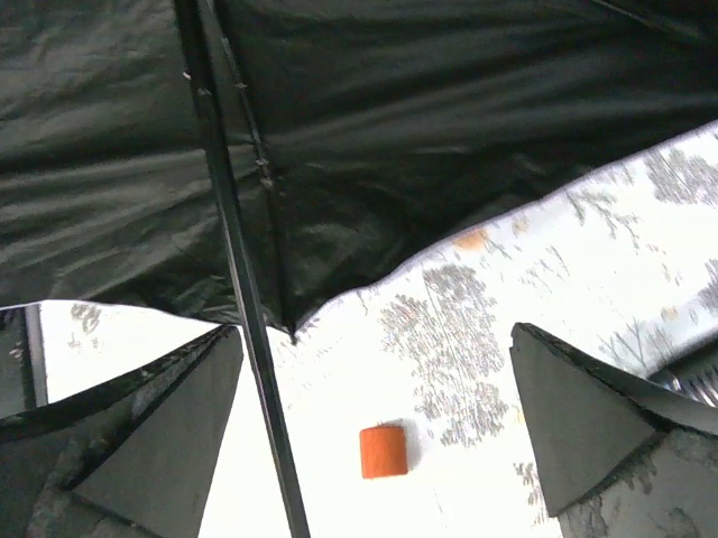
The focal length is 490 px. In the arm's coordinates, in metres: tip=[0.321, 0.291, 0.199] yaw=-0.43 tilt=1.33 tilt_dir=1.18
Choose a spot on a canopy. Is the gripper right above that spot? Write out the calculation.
Canopy: at (420, 111)
Spot straight below the gripper: (422, 429)
Error right in the image ≈ 0.011 m
Error up in the image ≈ 0.205 m
Image right, in the arm's axes = (cos(yaw), sin(yaw)) = (cos(-0.43), sin(-0.43)) = (0.909, -0.417)
Image up, in the arm's axes = (-sin(yaw), cos(yaw)) = (0.417, 0.909)
Move = error right × image right + error up × image up = 0.011 × (0.909, -0.417) + 0.205 × (0.417, 0.909) = (0.095, 0.182) m
Goal = tip + move = (0.321, 0.291) + (0.095, 0.182) = (0.416, 0.473) m
Length of the move = √(0.095² + 0.182²) = 0.205 m
Lined up (within 0.02 m)? 0.205 ≥ 0.02, so no
